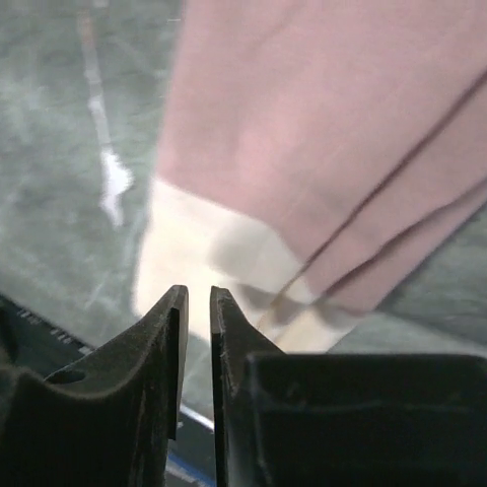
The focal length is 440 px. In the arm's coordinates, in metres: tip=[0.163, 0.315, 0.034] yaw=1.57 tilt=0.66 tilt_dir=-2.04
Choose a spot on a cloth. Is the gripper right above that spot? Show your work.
Cloth: at (359, 112)
Going straight down, the gripper lands at: (225, 273)
Offset right in the image ≈ 0.038 m
Offset up in the image ≈ 0.065 m
Image right, in the arm's axes = (cos(yaw), sin(yaw)) = (cos(1.57), sin(1.57)) = (0.001, 1.000)
Image up, in the arm's axes = (-sin(yaw), cos(yaw)) = (-1.000, 0.001)
Move = offset right × image right + offset up × image up = 0.038 × (0.001, 1.000) + 0.065 × (-1.000, 0.001) = (-0.065, 0.038) m
Goal = tip + move = (0.163, 0.315) + (-0.065, 0.038) = (0.098, 0.353) m
Length of the move = √((-0.065)² + 0.038²) = 0.075 m
Lined up (within 0.02 m)? 0.075 ≥ 0.02, so no
